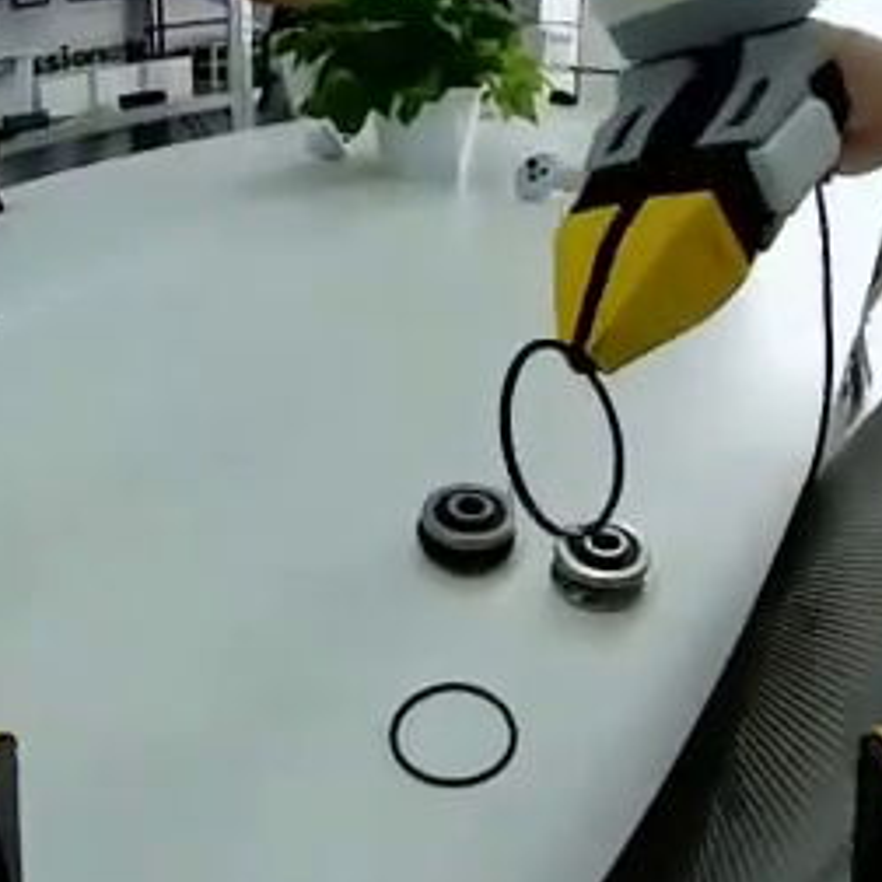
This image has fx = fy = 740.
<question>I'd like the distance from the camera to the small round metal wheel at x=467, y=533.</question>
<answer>I'd say 31.3 centimetres.</answer>
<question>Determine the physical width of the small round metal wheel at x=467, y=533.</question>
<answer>I'd put it at 4.1 centimetres.</answer>
